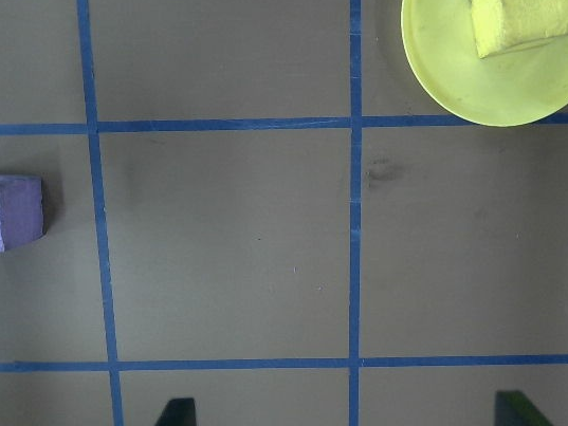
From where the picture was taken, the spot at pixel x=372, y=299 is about 48 cm away.
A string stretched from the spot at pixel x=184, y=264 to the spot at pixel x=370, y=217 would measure 19 cm.
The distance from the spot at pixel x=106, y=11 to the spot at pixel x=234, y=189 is 19 cm.
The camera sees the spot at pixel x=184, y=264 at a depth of 48 cm.
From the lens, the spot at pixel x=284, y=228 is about 47 cm away.
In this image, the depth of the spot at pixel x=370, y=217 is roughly 46 cm.
